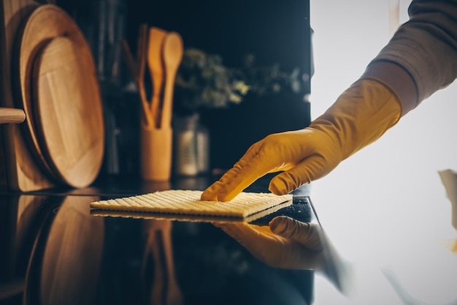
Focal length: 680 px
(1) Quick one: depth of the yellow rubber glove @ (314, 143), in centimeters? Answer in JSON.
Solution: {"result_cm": 85.2}
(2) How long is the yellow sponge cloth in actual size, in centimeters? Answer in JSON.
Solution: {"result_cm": 23.0}
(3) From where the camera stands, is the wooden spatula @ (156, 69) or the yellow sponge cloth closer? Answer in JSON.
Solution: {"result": "yellow sponge cloth"}
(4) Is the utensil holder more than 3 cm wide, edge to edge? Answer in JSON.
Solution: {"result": true}
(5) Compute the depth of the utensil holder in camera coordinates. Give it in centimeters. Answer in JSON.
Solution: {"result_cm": 119.9}
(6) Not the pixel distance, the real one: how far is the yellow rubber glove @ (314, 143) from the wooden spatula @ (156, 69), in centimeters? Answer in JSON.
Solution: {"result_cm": 46.0}
